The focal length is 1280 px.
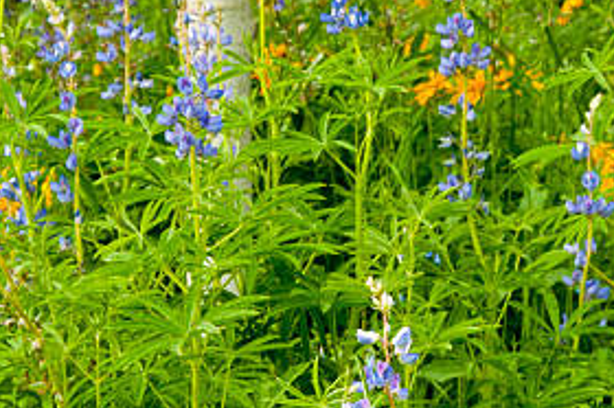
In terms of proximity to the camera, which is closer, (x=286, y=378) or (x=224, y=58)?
(x=286, y=378)

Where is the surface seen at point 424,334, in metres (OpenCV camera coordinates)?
(0.17, 0.19, 1.89)

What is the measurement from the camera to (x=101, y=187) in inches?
111

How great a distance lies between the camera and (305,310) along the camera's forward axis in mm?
2202

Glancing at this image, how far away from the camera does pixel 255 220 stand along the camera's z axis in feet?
6.74

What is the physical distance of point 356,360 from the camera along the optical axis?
6.12 feet

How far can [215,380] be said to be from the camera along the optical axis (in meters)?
1.93

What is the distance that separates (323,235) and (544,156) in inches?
17.6

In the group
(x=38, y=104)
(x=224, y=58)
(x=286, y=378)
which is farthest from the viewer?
(x=224, y=58)

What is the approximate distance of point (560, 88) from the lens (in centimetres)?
337

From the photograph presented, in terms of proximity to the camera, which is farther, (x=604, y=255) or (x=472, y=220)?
(x=604, y=255)

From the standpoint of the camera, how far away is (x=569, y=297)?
2376mm

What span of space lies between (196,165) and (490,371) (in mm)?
590

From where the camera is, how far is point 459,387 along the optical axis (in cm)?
205

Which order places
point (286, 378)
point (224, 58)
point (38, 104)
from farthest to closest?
point (224, 58)
point (38, 104)
point (286, 378)

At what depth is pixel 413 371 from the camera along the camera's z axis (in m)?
1.86

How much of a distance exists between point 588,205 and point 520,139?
1.08m

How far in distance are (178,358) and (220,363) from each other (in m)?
0.13

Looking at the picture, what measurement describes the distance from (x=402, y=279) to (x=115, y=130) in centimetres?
62

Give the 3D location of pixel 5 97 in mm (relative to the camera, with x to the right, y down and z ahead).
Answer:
(-533, -188, 2259)

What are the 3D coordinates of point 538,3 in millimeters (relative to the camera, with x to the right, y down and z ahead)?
(829, -720, 4593)

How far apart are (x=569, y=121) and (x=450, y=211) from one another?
1.41 metres
